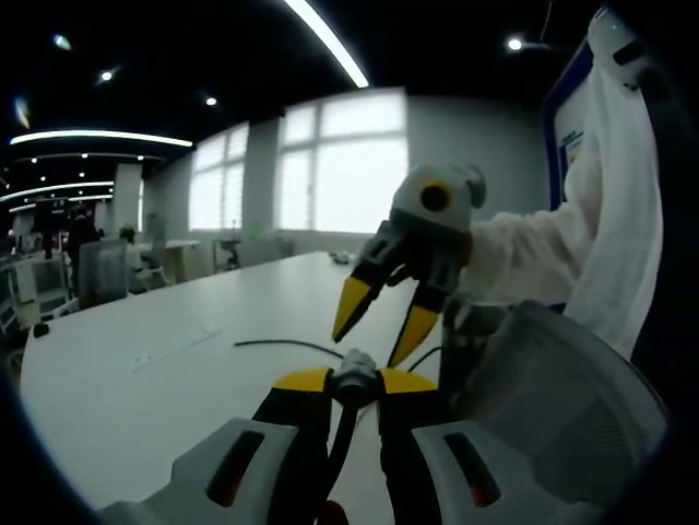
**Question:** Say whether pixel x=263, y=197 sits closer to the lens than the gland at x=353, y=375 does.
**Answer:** No

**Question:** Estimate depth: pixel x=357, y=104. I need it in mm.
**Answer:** 2174mm

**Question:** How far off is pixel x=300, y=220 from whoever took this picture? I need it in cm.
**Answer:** 267cm

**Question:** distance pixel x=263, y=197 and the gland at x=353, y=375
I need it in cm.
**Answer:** 306cm

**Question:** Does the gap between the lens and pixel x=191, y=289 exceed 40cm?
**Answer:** Yes

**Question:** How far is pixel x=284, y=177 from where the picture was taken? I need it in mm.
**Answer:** 2644mm

